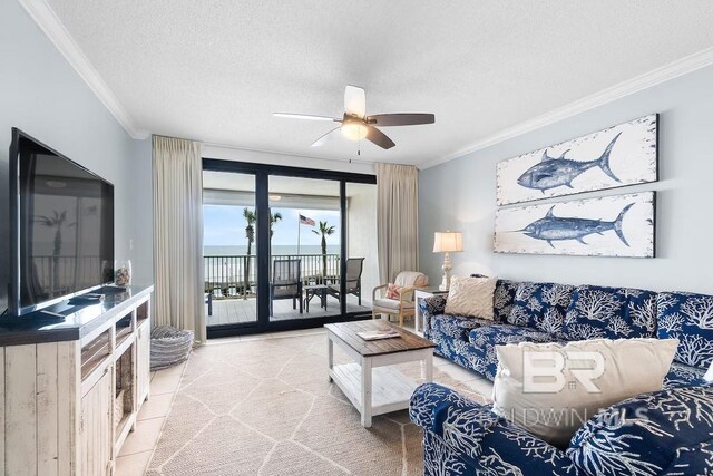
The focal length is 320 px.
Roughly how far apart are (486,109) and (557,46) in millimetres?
1039

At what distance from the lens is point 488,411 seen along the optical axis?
1.13 metres

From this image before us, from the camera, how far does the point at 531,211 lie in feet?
11.4

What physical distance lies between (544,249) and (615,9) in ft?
7.01

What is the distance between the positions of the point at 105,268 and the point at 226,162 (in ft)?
7.79

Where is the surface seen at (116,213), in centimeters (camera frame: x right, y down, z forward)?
(-240, -24, 319)

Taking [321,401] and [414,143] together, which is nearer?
[321,401]

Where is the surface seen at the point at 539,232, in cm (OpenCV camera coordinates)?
(194, -6, 339)

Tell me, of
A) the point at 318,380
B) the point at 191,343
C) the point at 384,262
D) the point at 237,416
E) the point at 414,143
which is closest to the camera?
the point at 237,416

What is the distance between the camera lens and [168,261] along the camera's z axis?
3.90m

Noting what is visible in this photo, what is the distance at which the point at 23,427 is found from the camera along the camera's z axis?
119 centimetres

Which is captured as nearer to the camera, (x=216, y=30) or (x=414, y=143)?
(x=216, y=30)

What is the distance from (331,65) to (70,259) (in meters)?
2.05

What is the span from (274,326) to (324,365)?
155 cm

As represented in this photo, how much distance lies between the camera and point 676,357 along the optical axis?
2.11 meters

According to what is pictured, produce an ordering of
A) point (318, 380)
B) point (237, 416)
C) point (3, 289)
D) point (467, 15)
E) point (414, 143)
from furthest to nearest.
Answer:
1. point (414, 143)
2. point (318, 380)
3. point (237, 416)
4. point (467, 15)
5. point (3, 289)

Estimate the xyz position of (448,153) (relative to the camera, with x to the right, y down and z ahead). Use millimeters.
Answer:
(1347, -1241, 4688)

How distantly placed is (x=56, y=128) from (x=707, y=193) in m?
4.44

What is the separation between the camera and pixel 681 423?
699 mm

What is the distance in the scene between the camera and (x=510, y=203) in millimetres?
3742

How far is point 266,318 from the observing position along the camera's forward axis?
4.55 m

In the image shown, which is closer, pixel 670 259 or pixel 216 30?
pixel 216 30

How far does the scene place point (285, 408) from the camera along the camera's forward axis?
2.45 meters
